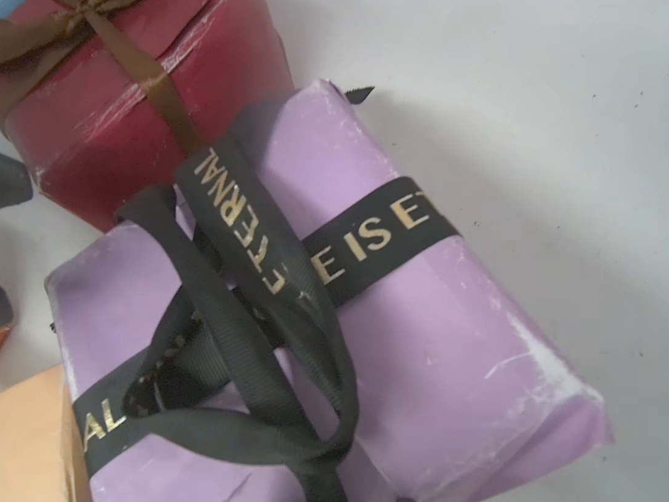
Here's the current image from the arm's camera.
If you measured from the camera, how much farther would point (x=638, y=340) be than point (x=145, y=388)? -> 62 millimetres
Please compute the straight-line distance between point (x=344, y=407) and point (x=490, y=352). -> 40 millimetres
Please report the distance between the lens and point (x=277, y=436). -> 99 millimetres
Point (x=287, y=318) and point (x=664, y=149): which of them is farther from the lens? -> point (x=664, y=149)
Measure point (x=277, y=436) to point (x=664, y=149), straight line. -> 230 millimetres
Is point (x=344, y=407) out past 250 millimetres from the camera? -> no
